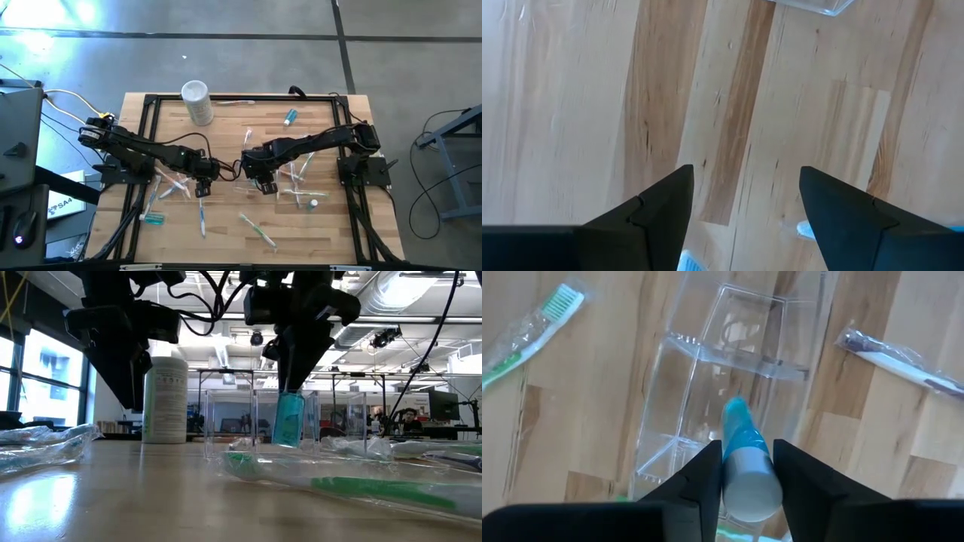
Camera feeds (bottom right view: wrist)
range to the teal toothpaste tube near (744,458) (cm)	9.0
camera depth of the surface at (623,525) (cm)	3.5
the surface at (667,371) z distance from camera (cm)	18.9
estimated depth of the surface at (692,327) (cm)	18.5
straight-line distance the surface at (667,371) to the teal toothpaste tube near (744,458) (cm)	12.2
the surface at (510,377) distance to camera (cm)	19.3
